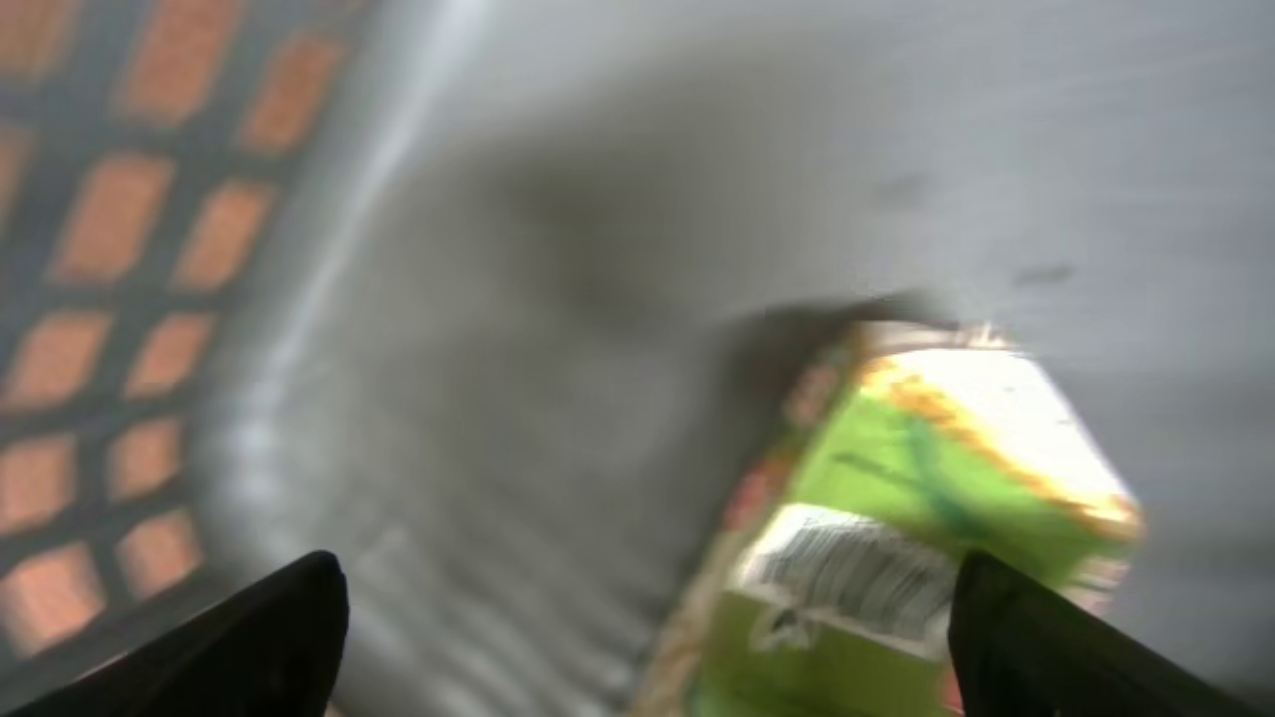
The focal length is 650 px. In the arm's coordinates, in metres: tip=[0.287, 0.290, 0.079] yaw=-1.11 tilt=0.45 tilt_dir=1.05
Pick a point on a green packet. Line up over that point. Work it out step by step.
Green packet: pixel (927, 435)
Going straight down, the gripper lands at: (700, 487)
Offset right in the image ≈ 0.042 m
Offset up in the image ≈ 0.022 m
Image right, in the arm's axes = (cos(yaw), sin(yaw)) = (cos(-1.11), sin(-1.11)) = (0.445, -0.896)
Image up, in the arm's axes = (-sin(yaw), cos(yaw)) = (0.896, 0.445)
Move = offset right * image right + offset up * image up = 0.042 * (0.445, -0.896) + 0.022 * (0.896, 0.445) = (0.038, -0.028) m
Goal = tip + move = (0.287, 0.290) + (0.038, -0.028) = (0.325, 0.262) m
Distance to move = sqrt(0.038^2 + (-0.028)^2) = 0.047 m
Lined up already (within 0.02 m)? 0.047 >= 0.02, so no
